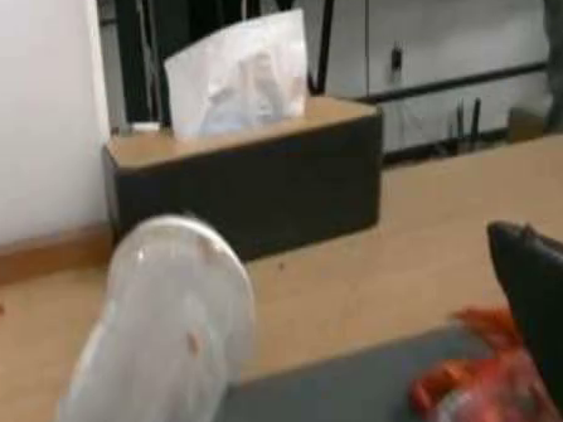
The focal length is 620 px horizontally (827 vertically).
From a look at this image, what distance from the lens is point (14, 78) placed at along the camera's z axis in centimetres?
55.0

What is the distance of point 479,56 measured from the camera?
285.4 cm

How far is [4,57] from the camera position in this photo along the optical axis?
54.2 centimetres

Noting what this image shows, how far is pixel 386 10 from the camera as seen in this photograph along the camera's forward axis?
8.967 ft

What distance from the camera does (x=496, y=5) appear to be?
2793 mm

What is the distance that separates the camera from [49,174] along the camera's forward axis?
1.916 ft

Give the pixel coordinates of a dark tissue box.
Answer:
(242,174)

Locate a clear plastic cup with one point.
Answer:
(144, 412)
